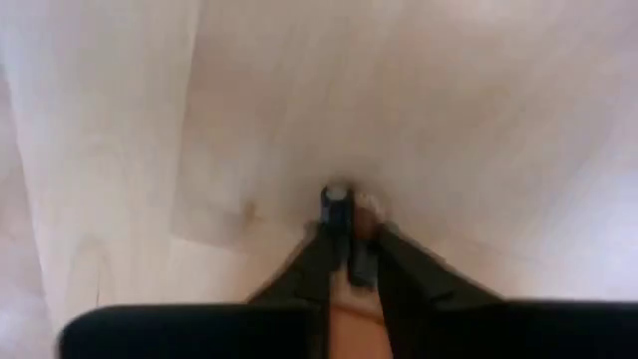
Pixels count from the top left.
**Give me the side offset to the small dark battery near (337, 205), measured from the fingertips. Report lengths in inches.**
It's 0.2 inches left.

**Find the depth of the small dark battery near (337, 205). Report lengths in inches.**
I'd say 3.8 inches.

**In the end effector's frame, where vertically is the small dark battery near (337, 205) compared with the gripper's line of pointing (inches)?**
0.6 inches up.

